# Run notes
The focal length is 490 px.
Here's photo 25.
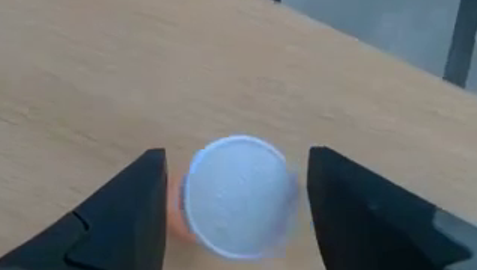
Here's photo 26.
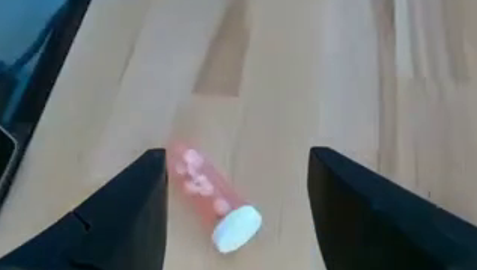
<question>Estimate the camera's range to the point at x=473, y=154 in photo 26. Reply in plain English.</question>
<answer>Depth: 272 mm.</answer>
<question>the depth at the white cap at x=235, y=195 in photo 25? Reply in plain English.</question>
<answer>I'd estimate 106 mm.</answer>
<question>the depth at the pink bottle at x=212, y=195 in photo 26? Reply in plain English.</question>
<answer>It's about 277 mm away.</answer>
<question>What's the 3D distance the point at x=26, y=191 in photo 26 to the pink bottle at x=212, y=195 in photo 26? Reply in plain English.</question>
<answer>Close to 119 mm.</answer>
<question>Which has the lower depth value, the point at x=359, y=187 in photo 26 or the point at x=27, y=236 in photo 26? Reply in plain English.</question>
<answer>The point at x=359, y=187 in photo 26 is closer.</answer>
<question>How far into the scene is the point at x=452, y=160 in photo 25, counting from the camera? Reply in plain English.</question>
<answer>Looks like 194 mm.</answer>
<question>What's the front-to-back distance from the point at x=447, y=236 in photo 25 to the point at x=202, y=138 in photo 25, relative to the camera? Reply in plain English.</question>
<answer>About 99 mm further away.</answer>
